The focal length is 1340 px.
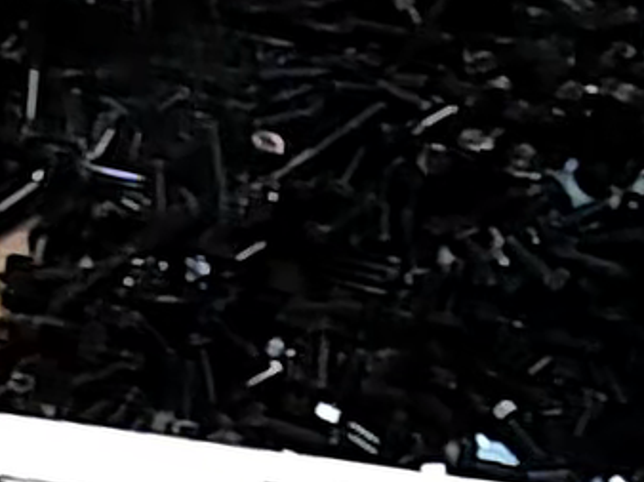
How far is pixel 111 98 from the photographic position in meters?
0.497

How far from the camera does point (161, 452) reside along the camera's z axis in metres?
0.408

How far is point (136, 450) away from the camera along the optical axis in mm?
408

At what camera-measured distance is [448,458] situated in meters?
0.429

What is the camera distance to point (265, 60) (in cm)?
48.6

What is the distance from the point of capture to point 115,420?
43.6 centimetres

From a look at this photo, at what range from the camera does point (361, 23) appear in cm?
49.3

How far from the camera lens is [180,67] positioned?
49.5cm

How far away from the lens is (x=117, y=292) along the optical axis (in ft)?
1.445
